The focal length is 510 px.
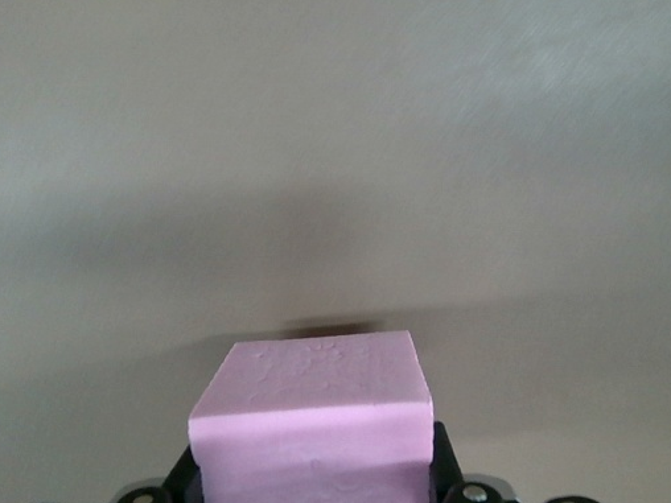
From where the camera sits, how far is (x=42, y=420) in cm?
21.5

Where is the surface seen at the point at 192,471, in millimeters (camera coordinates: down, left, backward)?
(55, 36, -127)

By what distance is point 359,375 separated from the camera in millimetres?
140

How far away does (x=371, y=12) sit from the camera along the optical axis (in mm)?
186

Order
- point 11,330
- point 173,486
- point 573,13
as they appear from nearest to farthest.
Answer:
point 173,486
point 573,13
point 11,330

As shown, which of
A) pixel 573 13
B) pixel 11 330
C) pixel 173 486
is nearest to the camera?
pixel 173 486

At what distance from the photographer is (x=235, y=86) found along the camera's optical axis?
0.19 meters

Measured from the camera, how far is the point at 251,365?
0.509 feet

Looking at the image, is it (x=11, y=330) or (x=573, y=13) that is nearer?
(x=573, y=13)

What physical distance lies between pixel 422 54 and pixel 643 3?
0.278 feet

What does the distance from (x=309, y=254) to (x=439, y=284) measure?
5.3 cm

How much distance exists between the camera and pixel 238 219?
199 mm

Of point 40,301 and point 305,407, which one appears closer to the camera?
point 305,407

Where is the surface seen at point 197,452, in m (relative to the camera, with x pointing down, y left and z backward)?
(0.050, 0.034, -0.126)

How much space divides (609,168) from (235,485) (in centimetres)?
17.5

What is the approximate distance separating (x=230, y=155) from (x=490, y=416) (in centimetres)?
15.3

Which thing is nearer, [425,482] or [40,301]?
[425,482]

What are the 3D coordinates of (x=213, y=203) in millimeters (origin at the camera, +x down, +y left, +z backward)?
(-18, 47, -198)

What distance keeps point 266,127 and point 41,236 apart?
97 mm

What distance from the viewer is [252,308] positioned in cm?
20.6

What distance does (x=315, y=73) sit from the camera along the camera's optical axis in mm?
189

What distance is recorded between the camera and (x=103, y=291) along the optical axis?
8.05 inches

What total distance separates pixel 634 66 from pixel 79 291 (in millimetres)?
231
